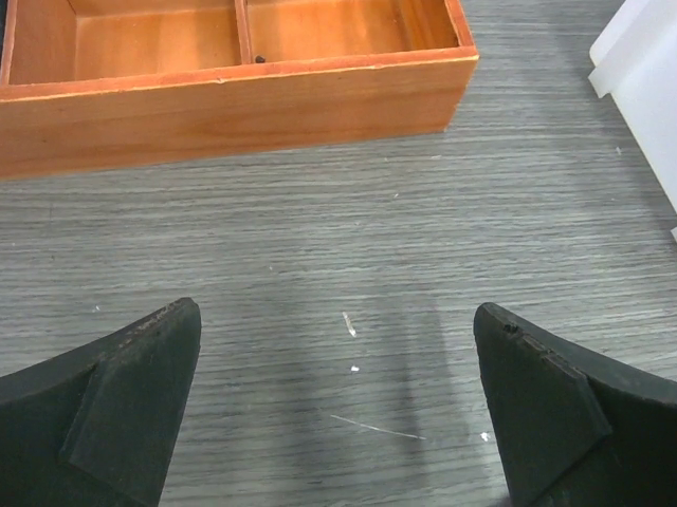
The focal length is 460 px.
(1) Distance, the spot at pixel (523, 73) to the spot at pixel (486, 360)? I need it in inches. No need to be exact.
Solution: I get 7 inches.
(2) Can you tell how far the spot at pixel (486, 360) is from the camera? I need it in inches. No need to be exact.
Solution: The spot at pixel (486, 360) sits about 5 inches away.
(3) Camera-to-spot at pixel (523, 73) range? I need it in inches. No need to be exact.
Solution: 9 inches.
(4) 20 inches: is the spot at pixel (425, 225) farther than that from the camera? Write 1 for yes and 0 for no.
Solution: 0
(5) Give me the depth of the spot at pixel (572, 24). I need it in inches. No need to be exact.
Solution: Approximately 10 inches.
